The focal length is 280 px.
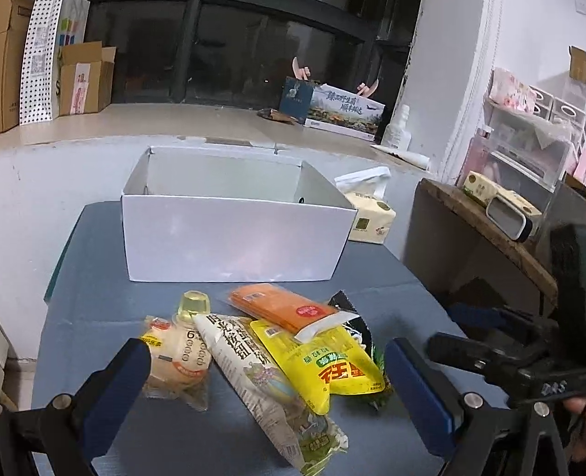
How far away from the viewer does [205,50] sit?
32.25 inches

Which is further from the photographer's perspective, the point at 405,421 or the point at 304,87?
the point at 304,87

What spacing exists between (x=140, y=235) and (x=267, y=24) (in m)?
0.976

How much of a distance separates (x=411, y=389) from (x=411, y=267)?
3.345ft

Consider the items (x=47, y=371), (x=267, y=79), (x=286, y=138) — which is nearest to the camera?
(x=47, y=371)

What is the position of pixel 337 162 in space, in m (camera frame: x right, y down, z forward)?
(0.103, -0.174, 0.630)

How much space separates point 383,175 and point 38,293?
0.821 meters

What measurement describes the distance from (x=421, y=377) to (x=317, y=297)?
0.996 ft

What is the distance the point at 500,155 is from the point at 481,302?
2.447ft

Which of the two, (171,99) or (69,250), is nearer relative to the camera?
(69,250)

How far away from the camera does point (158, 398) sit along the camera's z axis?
0.201m

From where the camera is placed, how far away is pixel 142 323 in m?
0.265

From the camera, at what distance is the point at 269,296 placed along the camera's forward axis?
31.0cm

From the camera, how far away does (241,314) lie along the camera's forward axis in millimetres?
317

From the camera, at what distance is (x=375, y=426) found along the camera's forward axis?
0.756ft

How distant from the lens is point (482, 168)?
80.0cm

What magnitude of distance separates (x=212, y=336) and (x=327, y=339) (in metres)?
0.104

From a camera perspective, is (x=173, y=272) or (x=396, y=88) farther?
(x=396, y=88)

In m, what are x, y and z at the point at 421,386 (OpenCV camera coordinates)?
(0.043, 0.048, 0.077)

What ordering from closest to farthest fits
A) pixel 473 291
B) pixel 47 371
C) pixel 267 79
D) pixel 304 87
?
pixel 47 371 < pixel 304 87 < pixel 267 79 < pixel 473 291

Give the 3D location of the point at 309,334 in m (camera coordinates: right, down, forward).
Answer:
(0.015, 0.083, 0.235)

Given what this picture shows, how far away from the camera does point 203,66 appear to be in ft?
2.799

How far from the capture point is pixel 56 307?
23.8 centimetres
